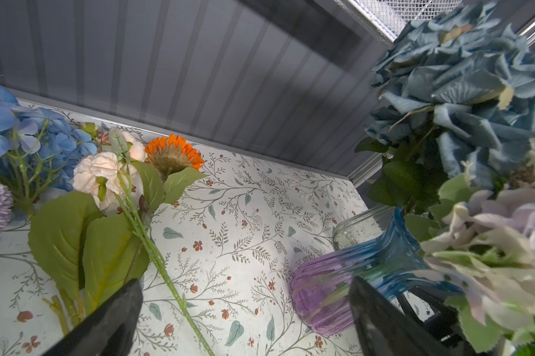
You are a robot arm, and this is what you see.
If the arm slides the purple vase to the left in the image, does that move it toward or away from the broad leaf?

Toward.

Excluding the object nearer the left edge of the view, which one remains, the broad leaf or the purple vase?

The purple vase.

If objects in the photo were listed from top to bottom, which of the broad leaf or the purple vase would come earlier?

The broad leaf.

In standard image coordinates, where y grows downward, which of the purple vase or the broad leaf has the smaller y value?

The broad leaf.

